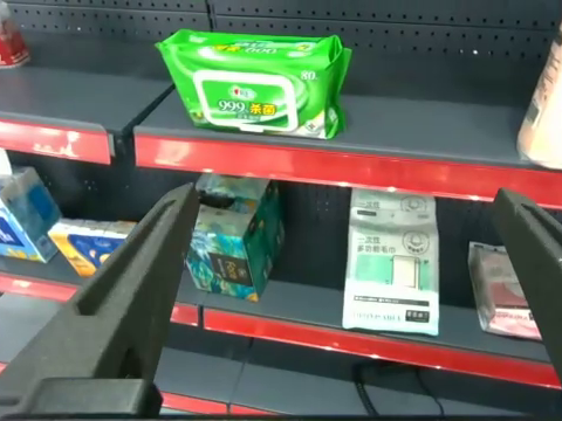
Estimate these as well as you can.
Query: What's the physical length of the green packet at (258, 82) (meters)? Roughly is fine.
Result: It measures roughly 0.18 m.
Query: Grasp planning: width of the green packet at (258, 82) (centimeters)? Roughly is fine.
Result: Around 10 cm across.
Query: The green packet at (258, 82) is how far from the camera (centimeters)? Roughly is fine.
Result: I'd estimate 39 cm.
